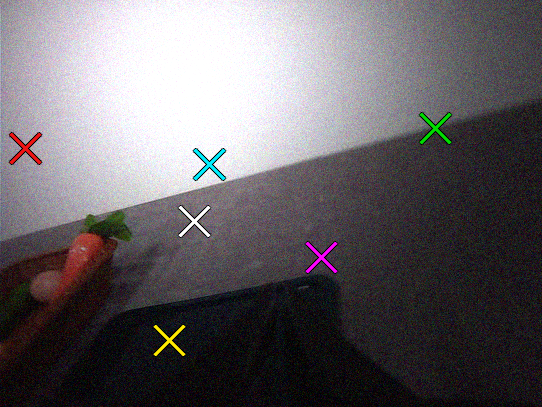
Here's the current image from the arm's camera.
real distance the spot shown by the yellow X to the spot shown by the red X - 0.686 m
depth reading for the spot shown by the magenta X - 0.432 m
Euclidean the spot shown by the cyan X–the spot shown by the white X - 0.175 m
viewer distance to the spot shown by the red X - 0.838 m
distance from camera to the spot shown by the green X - 0.678 m
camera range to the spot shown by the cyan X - 0.796 m
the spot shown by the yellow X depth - 0.381 m
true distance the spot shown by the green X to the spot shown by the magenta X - 0.388 m
